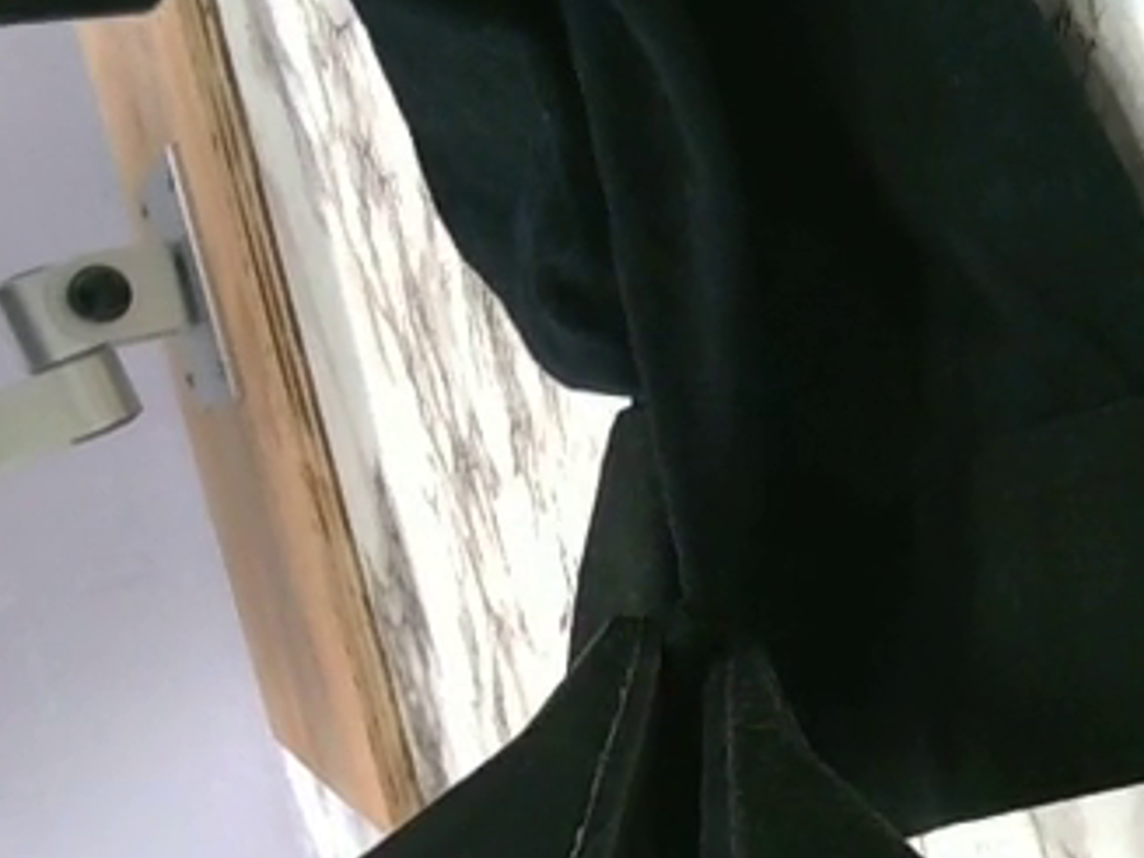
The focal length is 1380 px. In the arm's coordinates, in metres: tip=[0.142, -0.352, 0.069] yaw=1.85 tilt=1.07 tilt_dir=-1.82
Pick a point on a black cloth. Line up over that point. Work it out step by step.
Black cloth: pixel (771, 159)
Where the gripper would land: (950, 575)
Gap right in the image ≈ -0.029 m
Gap up in the image ≈ 0.046 m
Image right, in the arm's axes = (cos(yaw), sin(yaw)) = (cos(1.85), sin(1.85)) = (-0.276, 0.961)
Image up, in the arm's axes = (-sin(yaw), cos(yaw)) = (-0.961, -0.276)
Move = gap right · image right + gap up · image up = -0.029 · (-0.276, 0.961) + 0.046 · (-0.961, -0.276) = (-0.036, -0.041) m
Target = tip + move = (0.142, -0.352) + (-0.036, -0.041) = (0.106, -0.393) m
Distance to move = √((-0.036)² + (-0.041)²) = 0.055 m
Already lined up (within 0.02 m)? 0.055 ≥ 0.02, so no
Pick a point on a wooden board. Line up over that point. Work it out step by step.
Wooden board: pixel (162, 78)
Where the gripper would land: (950, 575)
Gap right in the image ≈ -0.448 m
Gap up in the image ≈ 0.014 m
Image right, in the arm's axes = (cos(yaw), sin(yaw)) = (cos(1.85), sin(1.85)) = (-0.276, 0.961)
Image up, in the arm's axes = (-sin(yaw), cos(yaw)) = (-0.961, -0.276)
Move = gap right · image right + gap up · image up = -0.448 · (-0.276, 0.961) + 0.014 · (-0.961, -0.276) = (0.110, -0.434) m
Target = tip + move = (0.142, -0.352) + (0.110, -0.434) = (0.252, -0.786) m
Distance to move = √(0.110² + (-0.434)²) = 0.448 m
Already lined up (within 0.02 m)? 0.448 ≥ 0.02, so no
